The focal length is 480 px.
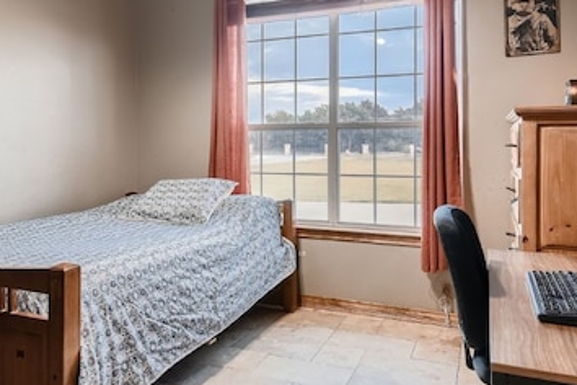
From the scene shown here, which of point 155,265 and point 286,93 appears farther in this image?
point 286,93

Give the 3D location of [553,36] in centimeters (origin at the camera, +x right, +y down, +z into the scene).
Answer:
(158, -94, 284)

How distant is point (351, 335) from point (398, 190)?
103 centimetres

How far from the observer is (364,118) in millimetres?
3445

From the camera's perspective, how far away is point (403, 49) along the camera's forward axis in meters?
3.31

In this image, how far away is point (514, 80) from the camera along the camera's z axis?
9.69 feet

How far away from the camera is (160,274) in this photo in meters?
2.09

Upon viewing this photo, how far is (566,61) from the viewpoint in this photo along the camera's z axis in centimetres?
283

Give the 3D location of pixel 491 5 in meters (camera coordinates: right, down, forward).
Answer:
(1.27, -1.18, 2.96)

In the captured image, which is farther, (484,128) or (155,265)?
(484,128)

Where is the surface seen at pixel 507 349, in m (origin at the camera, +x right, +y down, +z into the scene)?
(0.50, 0.35, 1.15)

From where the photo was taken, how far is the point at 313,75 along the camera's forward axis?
356 cm

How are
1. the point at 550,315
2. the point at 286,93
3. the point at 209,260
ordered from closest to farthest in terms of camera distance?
the point at 550,315 → the point at 209,260 → the point at 286,93

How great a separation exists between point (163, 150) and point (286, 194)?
1085 mm

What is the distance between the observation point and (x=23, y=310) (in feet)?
5.35

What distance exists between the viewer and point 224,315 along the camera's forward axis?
2532 millimetres

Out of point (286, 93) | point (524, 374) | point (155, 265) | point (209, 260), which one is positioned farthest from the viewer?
point (286, 93)

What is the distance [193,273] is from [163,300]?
266 millimetres

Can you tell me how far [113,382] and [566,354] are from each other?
1458 mm

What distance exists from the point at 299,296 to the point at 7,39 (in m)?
2.58

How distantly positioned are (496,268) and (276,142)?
84.9 inches

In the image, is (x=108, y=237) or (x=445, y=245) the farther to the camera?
(x=108, y=237)

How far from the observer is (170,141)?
3875mm
